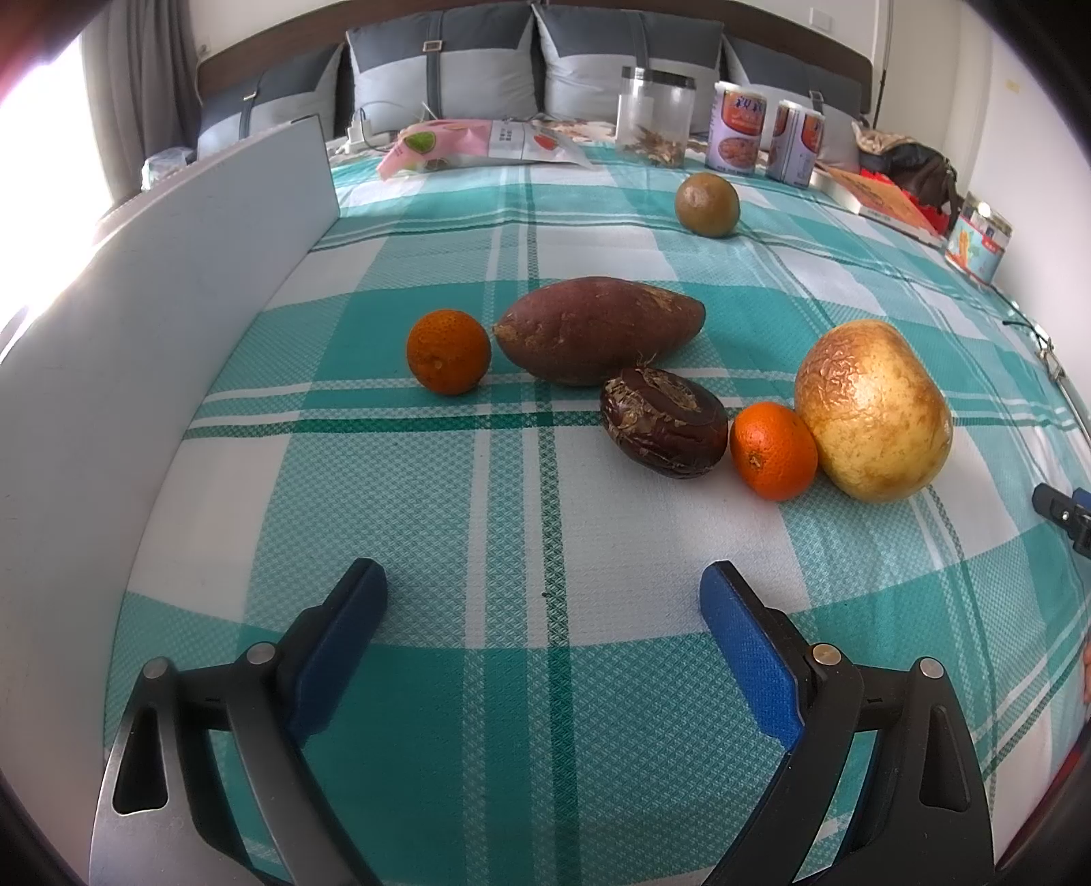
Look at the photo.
Considering the location of the sweet potato located at (x=577, y=330), what displacement along the camera's left/right, up/down and forward/back would the teal plaid cloth located at (x=543, y=715) need to reach it?
1 centimetre to the right, 11 centimetres up, 4 centimetres forward

Is the dark wrinkled fruit located at (x=661, y=416) too wide for gripper fingers that max out at 1.9 centimetres? Write 1 for yes and 0 for no.
1

Vertically in the frame, which direction is the teal plaid cloth located at (x=543, y=715) from the dark wrinkled fruit located at (x=661, y=416): down or up?
down

